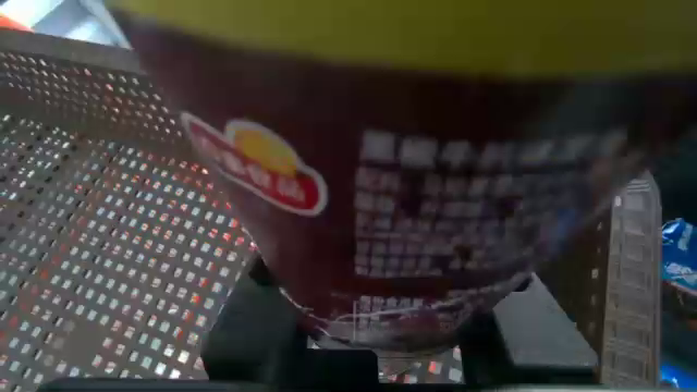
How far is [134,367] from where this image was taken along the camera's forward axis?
22.6 centimetres

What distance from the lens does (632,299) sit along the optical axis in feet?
0.450

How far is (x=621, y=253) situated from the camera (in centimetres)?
14.5

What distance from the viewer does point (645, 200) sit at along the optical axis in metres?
0.152

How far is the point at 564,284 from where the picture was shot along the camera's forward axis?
0.567 feet

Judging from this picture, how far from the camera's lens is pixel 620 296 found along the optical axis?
138mm

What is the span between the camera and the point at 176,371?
223mm
